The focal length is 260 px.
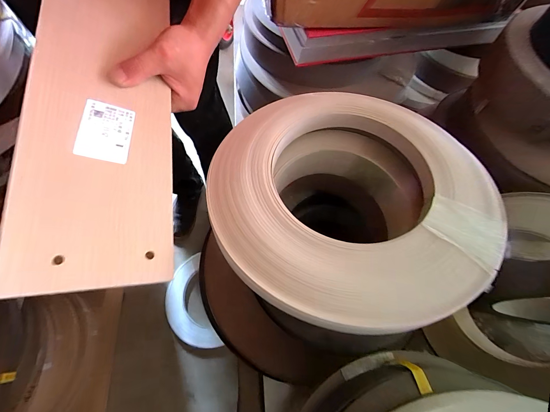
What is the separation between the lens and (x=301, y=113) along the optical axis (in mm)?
315

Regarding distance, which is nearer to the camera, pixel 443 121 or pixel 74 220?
pixel 74 220

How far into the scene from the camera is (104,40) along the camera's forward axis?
277mm

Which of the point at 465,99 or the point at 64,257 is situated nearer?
the point at 64,257

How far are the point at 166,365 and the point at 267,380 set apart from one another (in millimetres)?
408

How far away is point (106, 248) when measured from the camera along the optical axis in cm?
22.1

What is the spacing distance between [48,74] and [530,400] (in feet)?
1.561

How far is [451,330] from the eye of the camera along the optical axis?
459 millimetres

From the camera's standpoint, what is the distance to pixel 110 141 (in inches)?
9.72

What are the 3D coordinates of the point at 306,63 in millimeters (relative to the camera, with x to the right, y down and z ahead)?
(54, -240, 439)

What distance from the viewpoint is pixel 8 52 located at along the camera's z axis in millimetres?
418

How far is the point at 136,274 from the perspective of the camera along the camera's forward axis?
22.5 centimetres

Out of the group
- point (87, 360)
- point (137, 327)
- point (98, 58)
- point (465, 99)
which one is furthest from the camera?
point (137, 327)

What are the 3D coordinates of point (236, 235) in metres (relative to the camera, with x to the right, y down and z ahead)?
(-0.037, 0.028, 0.249)

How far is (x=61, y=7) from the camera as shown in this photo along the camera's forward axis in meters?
0.262

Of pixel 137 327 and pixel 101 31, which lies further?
pixel 137 327

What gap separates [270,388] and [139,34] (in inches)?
23.95

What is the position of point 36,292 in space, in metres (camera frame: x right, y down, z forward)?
(-0.174, 0.063, 0.190)

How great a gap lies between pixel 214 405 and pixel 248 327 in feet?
1.390

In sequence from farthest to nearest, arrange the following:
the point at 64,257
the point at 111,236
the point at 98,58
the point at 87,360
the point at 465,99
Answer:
the point at 87,360 > the point at 465,99 > the point at 98,58 > the point at 111,236 > the point at 64,257

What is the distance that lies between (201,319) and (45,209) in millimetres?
689

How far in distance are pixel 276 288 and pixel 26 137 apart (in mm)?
242

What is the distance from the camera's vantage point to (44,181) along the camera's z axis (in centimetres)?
21.1
